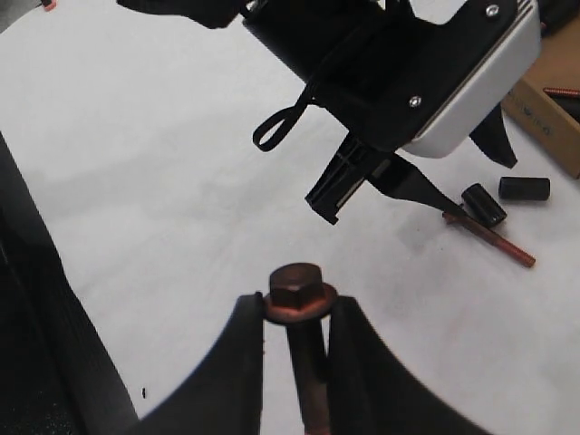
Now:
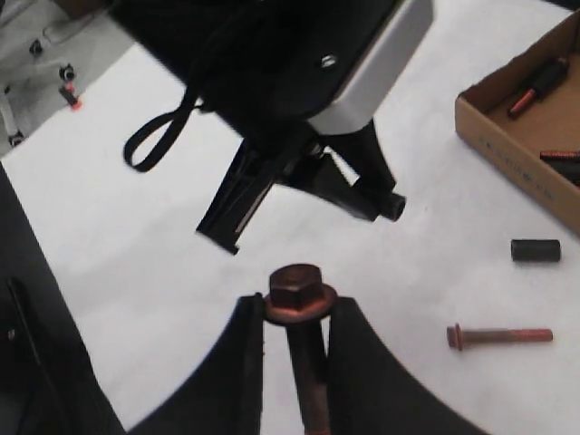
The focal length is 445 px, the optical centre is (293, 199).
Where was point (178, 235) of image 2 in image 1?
[158, 145]
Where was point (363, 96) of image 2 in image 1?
moved
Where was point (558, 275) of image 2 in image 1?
[545, 213]
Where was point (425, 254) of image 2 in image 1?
hidden
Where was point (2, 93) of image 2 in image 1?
out of view
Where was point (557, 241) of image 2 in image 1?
[547, 179]
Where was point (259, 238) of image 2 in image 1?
[243, 155]
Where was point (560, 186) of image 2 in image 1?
[562, 122]
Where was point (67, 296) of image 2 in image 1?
[37, 199]
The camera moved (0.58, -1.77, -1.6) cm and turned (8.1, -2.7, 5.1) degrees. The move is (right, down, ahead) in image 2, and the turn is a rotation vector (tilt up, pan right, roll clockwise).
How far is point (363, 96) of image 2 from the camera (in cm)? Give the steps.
Match in image 1: it moved, so can't triangulate
Depth ≈ 14.1 cm
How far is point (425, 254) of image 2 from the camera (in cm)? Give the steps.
Match in image 1: hidden, so can't triangulate
Depth ≈ 39.9 cm
